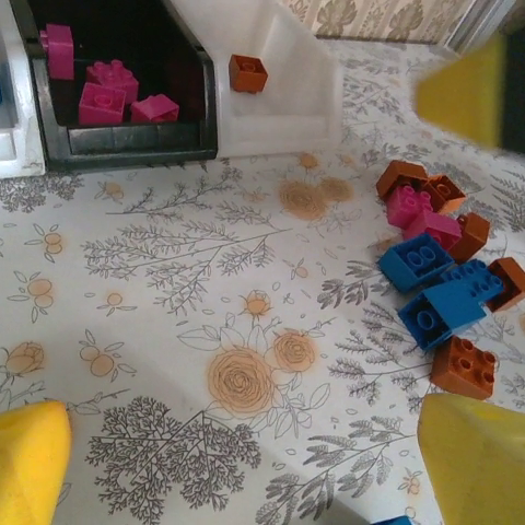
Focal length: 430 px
Question: Could you check whether the blue brick @ x=412, y=263 is right or left of the gripper in this image?
Answer: right

Question: What's the horizontal direction, as seen in this image, that the magenta brick @ x=112, y=76 should be moved to line up with the gripper?
Answer: right

Question: In this image, should the gripper shift left or right to widen the gap between itself and the orange brick @ x=464, y=369?
Answer: left

Question: Determine if the magenta-pink lego @ x=405, y=202 sits right or left of the magenta brick @ x=112, y=76 in the picture.
Answer: right

Question: Down or up in the image: which way moves the gripper away from the magenta brick @ x=112, y=76?
Answer: down

Question: In the image, should the orange brick @ x=464, y=369 move up or down to reach the magenta-pink lego @ x=405, y=202?
Answer: up

